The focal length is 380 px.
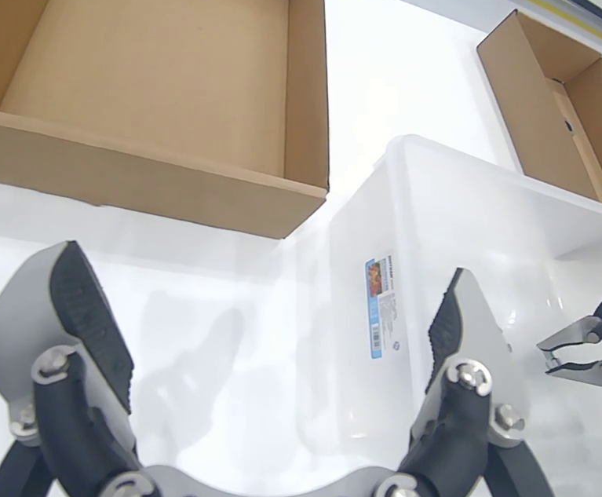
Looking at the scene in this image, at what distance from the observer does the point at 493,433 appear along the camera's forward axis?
3.29 inches

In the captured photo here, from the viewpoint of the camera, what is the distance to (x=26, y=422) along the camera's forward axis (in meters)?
0.07

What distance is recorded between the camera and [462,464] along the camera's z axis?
7.2 centimetres

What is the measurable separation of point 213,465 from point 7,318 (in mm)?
175

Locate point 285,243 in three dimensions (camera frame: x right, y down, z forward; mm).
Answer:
(-12, -4, 285)

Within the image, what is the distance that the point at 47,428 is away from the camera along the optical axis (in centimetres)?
6.5

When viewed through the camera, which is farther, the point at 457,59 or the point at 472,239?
the point at 457,59

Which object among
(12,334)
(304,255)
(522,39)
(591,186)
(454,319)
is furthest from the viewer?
(522,39)

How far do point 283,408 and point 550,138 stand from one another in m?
0.42

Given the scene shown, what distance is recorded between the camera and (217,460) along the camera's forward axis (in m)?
0.21

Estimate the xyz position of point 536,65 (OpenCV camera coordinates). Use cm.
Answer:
(27.7, -21.5, 47.0)

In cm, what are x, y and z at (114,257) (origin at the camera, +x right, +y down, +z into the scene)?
(-11.7, 0.6, 22.5)

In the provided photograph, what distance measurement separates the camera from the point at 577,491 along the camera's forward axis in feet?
1.15

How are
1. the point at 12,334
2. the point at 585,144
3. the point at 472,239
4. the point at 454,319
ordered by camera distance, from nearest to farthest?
the point at 12,334
the point at 454,319
the point at 472,239
the point at 585,144

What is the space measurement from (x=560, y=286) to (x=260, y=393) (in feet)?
1.16

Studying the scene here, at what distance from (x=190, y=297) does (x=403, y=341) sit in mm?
130

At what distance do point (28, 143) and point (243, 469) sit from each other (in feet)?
0.71

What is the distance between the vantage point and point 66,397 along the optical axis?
0.224 feet

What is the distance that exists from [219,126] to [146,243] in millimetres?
119

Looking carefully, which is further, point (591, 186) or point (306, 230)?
point (591, 186)

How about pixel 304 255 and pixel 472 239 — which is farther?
pixel 472 239

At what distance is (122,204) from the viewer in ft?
0.74

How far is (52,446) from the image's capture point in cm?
6.3
